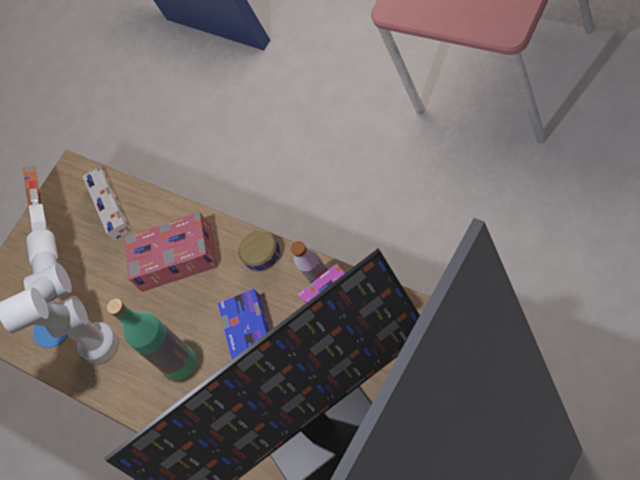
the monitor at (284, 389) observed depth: 2.11 m
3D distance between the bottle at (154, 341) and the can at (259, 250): 0.33 m
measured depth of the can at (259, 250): 2.55 m
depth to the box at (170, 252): 2.58 m
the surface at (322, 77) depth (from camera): 3.72 m
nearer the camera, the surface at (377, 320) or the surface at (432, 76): The surface at (377, 320)
